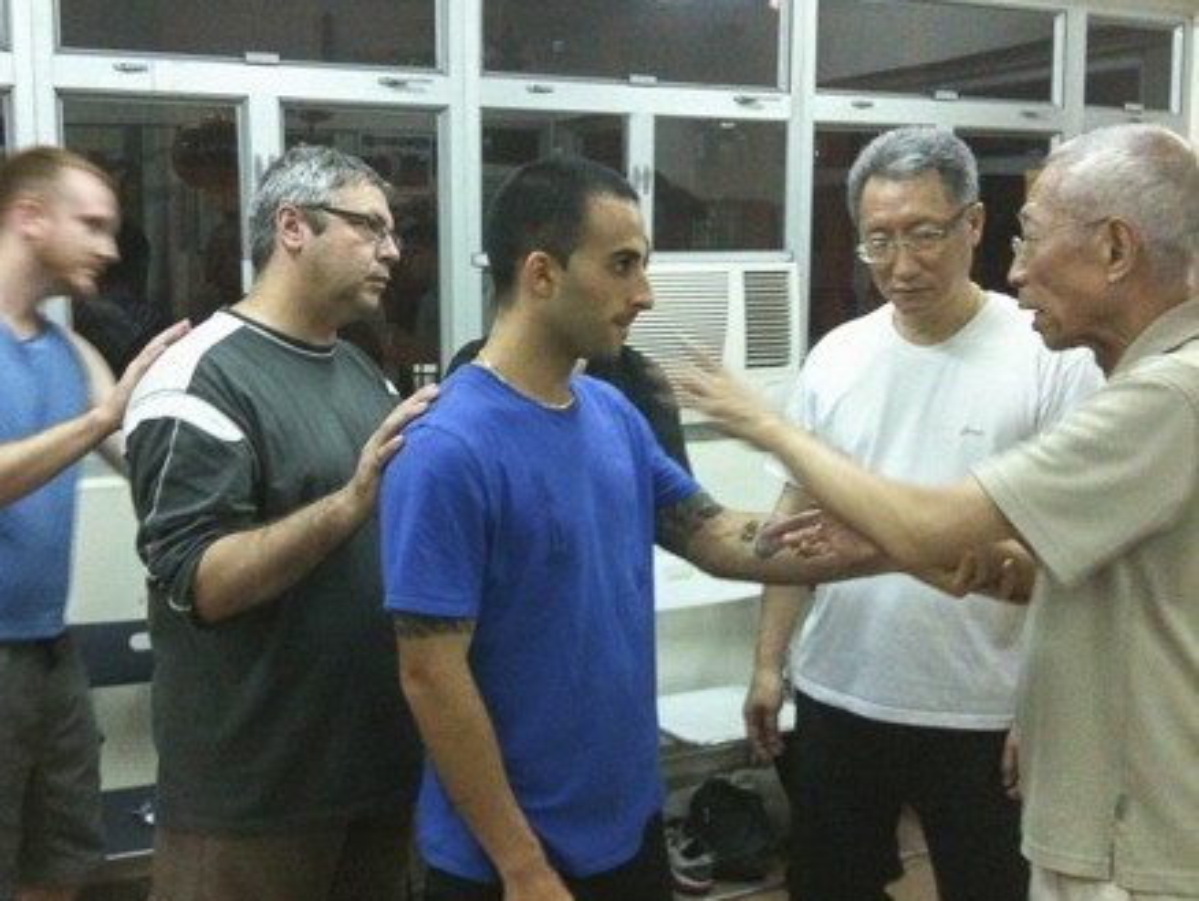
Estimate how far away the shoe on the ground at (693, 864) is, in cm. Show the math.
Endpoints: (681, 823), (696, 897)
True span ≈ 20.3 cm
Apparent span = √((696 − 681)² + (897 − 823)²) = 76 px
Focal length ≈ 1310 px
Depth = focal length × true span / apparent span = 1310 × 20.3 / 76 = 349.9 cm
